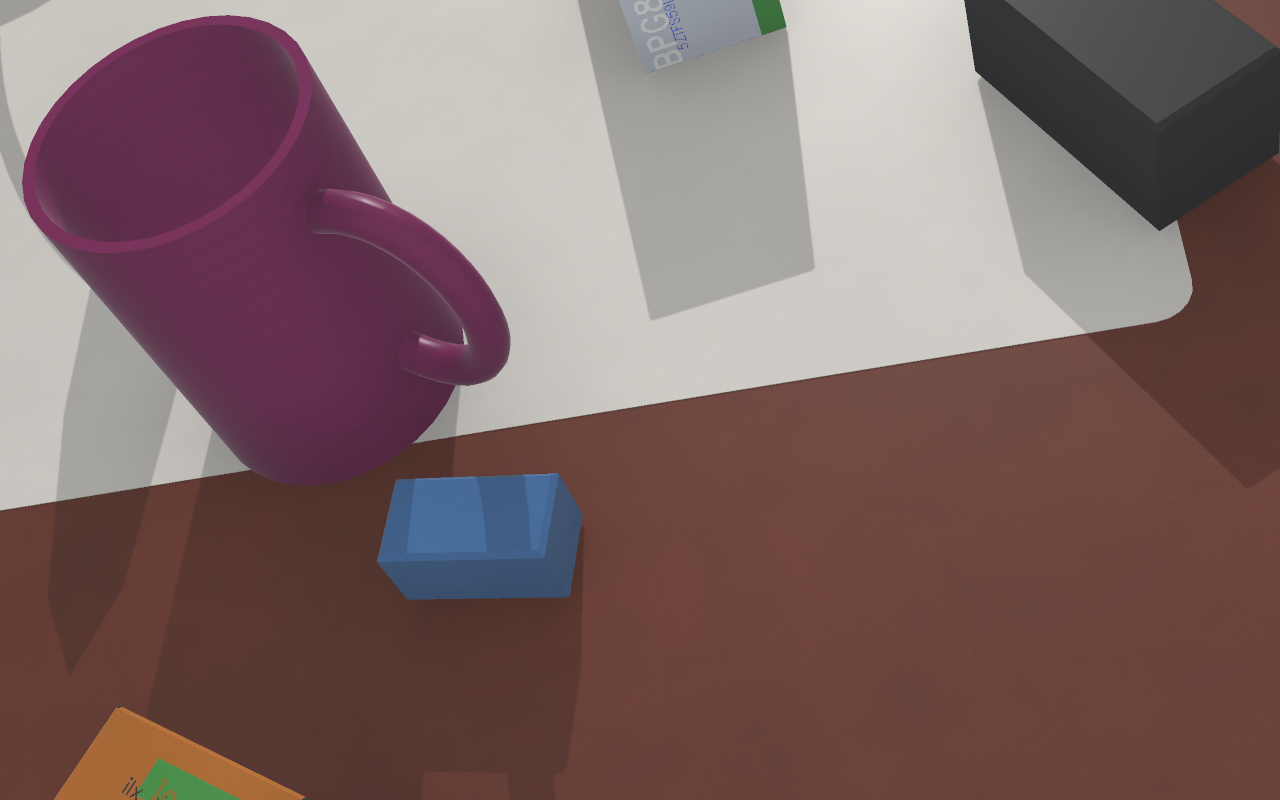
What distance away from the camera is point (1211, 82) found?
0.382 m

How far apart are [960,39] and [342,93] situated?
186 mm

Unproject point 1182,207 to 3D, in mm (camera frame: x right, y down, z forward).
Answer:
(129, -46, 405)

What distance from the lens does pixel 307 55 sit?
53.2 centimetres

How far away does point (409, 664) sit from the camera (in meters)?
0.397

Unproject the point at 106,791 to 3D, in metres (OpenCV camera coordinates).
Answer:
(-0.097, 0.071, 0.309)

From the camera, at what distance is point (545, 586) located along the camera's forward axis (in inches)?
15.40

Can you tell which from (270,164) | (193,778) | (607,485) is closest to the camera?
(193,778)

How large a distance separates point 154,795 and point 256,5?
12.56 inches

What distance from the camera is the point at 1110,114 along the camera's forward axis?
0.394 meters

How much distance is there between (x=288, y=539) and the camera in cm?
42.8

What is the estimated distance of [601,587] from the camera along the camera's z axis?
1.296 ft

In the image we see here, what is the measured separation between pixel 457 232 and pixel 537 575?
124 millimetres

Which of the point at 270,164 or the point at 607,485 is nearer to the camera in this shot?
the point at 270,164

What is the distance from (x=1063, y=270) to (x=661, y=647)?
0.133m

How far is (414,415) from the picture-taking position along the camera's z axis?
16.89 inches

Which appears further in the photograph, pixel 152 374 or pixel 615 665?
pixel 152 374
